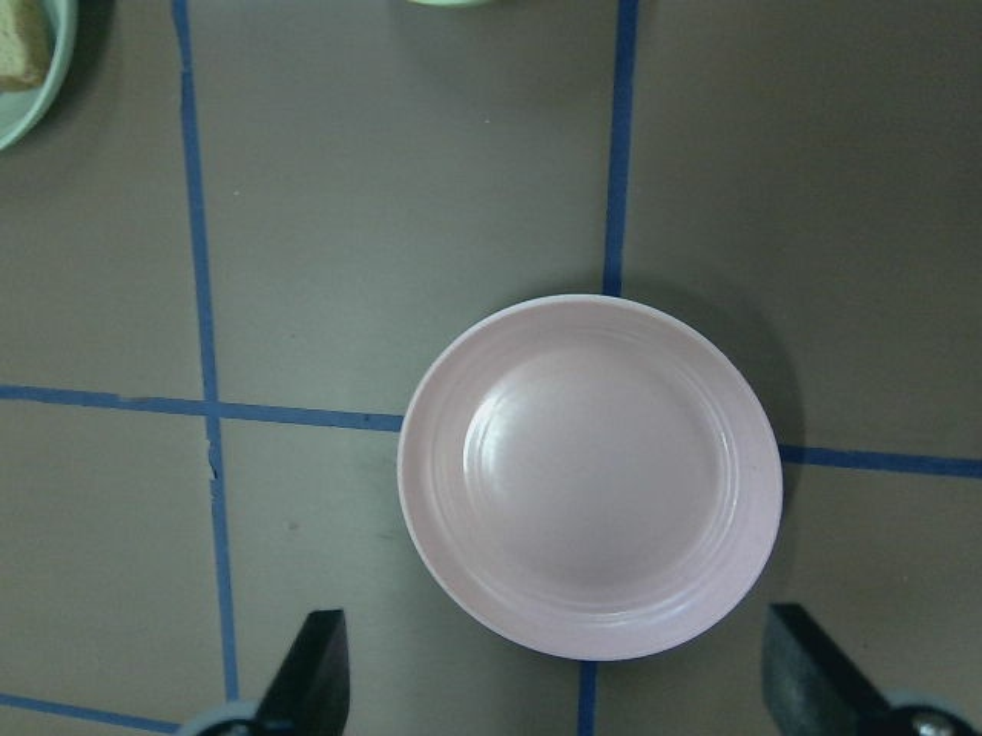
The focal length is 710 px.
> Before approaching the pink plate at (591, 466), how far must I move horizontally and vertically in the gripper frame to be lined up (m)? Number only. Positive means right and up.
0.041, -0.025
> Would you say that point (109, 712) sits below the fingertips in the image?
yes
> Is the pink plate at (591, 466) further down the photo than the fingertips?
no
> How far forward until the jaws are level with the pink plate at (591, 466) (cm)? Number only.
24.4
